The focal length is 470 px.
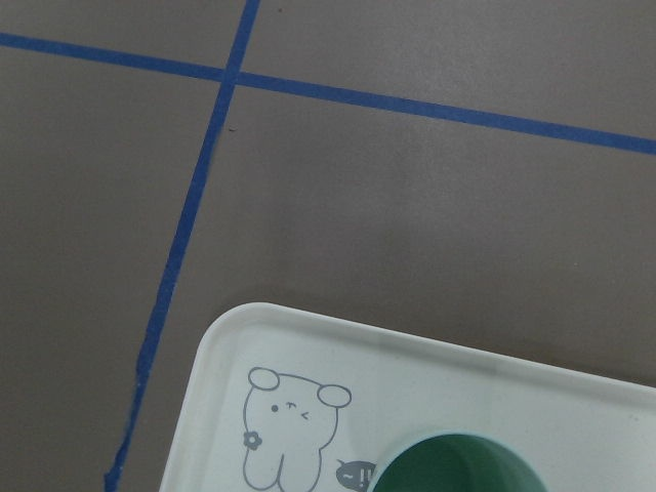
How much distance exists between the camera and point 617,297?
0.277 meters

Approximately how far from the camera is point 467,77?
31.5 centimetres

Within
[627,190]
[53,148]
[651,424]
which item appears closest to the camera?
[651,424]

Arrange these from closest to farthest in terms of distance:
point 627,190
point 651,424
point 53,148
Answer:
point 651,424 < point 627,190 < point 53,148

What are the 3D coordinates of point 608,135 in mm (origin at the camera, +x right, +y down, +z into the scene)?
(178, -69, 300)

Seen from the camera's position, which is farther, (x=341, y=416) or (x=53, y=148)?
(x=53, y=148)

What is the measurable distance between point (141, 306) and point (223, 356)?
0.062m

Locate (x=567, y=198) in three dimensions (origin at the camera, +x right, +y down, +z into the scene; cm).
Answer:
(14.8, -2.9, 29.3)

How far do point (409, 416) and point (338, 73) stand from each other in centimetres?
22.3

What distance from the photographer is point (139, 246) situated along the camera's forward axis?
0.984 feet

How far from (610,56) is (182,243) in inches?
12.05

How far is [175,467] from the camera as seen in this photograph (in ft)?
0.859

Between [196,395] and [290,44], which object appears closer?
[196,395]

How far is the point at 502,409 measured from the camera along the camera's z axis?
0.863 ft

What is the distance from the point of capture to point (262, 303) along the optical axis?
0.278 m

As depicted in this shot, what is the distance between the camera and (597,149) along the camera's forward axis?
0.981ft

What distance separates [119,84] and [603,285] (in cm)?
33.9

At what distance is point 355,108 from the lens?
0.314 metres

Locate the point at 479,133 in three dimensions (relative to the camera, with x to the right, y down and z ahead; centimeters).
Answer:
(9.7, -7.1, 30.5)

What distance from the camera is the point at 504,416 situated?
0.262m

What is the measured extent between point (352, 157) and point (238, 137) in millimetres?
77

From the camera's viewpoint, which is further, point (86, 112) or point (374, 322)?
point (86, 112)

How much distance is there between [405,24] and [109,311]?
273mm
